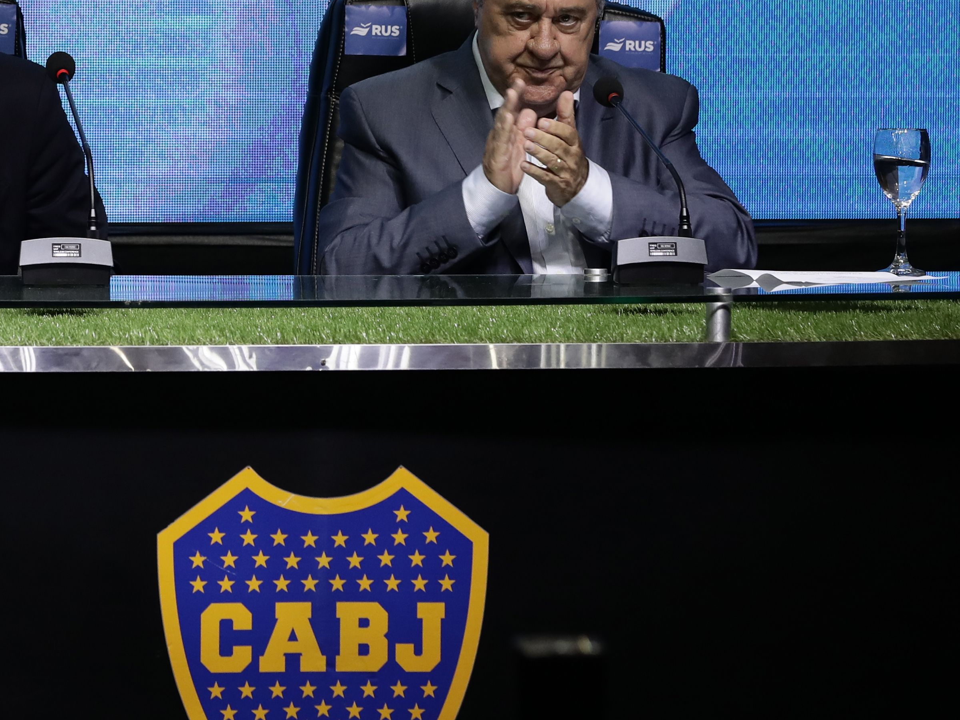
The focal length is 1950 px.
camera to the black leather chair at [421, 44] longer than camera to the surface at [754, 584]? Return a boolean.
true

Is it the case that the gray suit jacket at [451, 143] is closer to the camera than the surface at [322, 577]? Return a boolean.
false

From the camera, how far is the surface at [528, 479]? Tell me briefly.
1.85 metres or so.

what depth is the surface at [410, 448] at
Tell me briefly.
It's about 1.84 metres away.

